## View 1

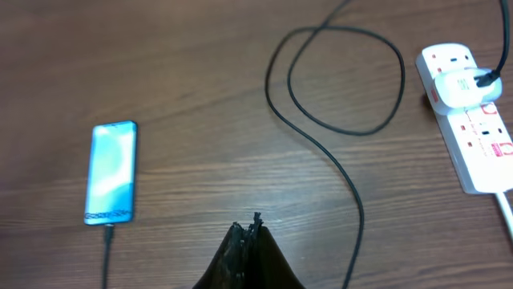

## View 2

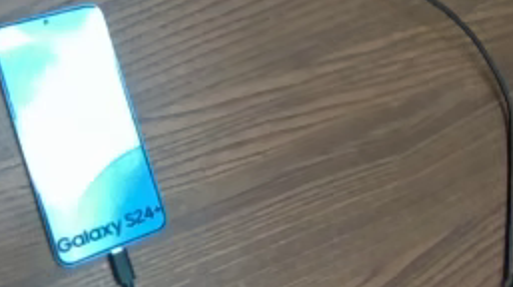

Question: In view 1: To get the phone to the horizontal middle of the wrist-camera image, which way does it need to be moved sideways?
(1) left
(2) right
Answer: 2

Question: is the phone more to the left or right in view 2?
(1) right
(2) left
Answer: 2

